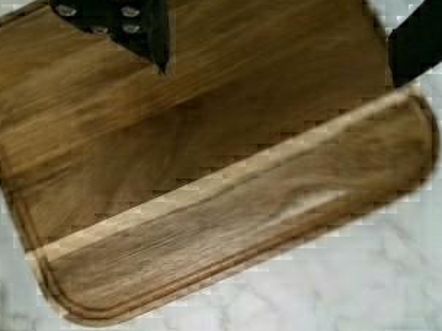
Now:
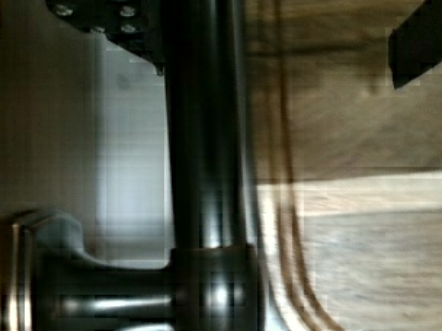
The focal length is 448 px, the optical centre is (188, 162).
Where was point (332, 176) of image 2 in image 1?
[57, 239]
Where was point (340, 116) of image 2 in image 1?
[54, 211]
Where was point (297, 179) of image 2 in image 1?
[42, 246]
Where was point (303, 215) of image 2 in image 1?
[49, 261]
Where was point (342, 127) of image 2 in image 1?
[56, 215]
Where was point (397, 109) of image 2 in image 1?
[77, 200]
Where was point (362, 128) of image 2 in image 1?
[65, 213]
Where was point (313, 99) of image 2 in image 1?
[40, 207]
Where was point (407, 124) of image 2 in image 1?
[83, 205]
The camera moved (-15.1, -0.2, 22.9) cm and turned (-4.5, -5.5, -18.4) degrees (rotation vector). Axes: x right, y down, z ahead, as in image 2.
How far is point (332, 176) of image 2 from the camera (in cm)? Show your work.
Match in image 1: (57, 239)
Lens distortion: small
With the camera's turn undone = (57, 239) rotated by (4.5, 5.5, 18.4) degrees = (91, 165)
Parallax in x = 91 - 332 = -241 px
Pixels from centre = 91 - 188 = -97 px
Depth = (focal length * move right - pixels from centre * move ahead) / parallax = (448 * (-15.1) - (-97) * 22.9) / (-241) = (-6764.8 - (-2221.3)) / (-241) = -4543.5 / (-241) = 18.9 cm
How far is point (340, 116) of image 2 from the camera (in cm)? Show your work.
Match in image 1: (54, 211)
Lens distortion: small
With the camera's turn undone = (54, 211) rotated by (4.5, 5.5, 18.4) degrees = (96, 139)
Parallax in x = 96 - 340 = -244 px
Pixels from centre = 96 - 188 = -92 px
Depth = (focal length * move right - pixels from centre * move ahead) / parallax = (448 * (-15.1) - (-92) * 22.9) / (-244) = (-6764.8 - (-2106.8)) / (-244) = -4658 / (-244) = 19.1 cm
